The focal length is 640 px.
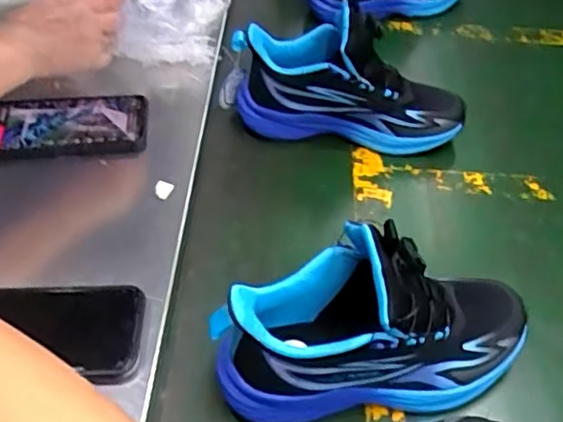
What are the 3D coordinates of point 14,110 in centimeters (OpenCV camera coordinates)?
(-27.2, -10.4, 67.0)

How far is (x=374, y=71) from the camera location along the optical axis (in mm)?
628

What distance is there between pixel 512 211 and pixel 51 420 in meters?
0.494

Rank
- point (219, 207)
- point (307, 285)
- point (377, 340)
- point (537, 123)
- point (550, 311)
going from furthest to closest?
1. point (537, 123)
2. point (219, 207)
3. point (550, 311)
4. point (307, 285)
5. point (377, 340)

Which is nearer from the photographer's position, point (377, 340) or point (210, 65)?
point (377, 340)

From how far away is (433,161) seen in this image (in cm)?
68.2

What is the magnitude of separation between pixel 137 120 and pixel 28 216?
142mm

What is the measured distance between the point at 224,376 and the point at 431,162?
1.111ft

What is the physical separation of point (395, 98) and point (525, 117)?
0.207 meters

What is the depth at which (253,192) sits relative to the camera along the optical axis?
64.7 cm

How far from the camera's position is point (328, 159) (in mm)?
690

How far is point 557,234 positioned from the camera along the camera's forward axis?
2.033 feet

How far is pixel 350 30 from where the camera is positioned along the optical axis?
61.1 centimetres

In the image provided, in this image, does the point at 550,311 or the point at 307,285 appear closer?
the point at 307,285

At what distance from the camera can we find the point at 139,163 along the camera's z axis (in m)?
0.636

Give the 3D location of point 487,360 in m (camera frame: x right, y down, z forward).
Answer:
(0.158, 0.114, 0.488)

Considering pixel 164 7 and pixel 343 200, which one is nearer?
pixel 343 200

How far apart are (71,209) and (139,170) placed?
0.079 metres

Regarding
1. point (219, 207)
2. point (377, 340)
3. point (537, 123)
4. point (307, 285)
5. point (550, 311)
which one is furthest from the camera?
point (537, 123)

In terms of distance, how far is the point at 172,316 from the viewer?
0.558 meters

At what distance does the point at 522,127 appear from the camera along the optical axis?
739mm

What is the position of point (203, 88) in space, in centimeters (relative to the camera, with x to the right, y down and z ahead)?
(-9.0, -14.3, 74.1)

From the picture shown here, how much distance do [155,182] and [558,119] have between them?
0.483m
